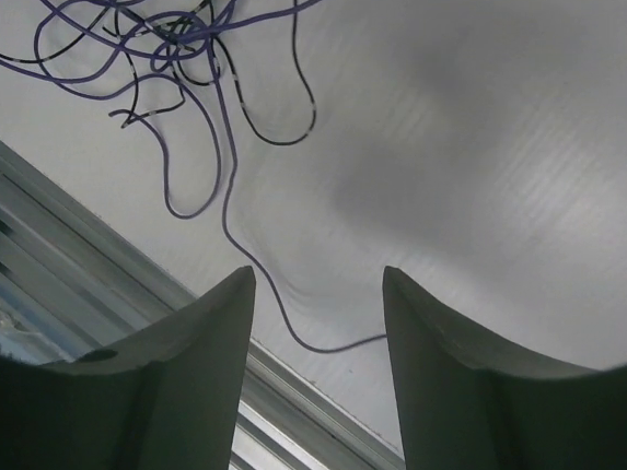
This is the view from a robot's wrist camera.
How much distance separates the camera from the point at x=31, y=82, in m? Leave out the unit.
0.231
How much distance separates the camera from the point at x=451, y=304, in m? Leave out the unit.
0.202
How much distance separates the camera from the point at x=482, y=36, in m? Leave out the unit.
0.166
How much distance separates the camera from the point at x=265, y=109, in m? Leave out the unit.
0.199
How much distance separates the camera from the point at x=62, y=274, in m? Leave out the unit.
0.269
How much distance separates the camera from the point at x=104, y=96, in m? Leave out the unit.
0.221
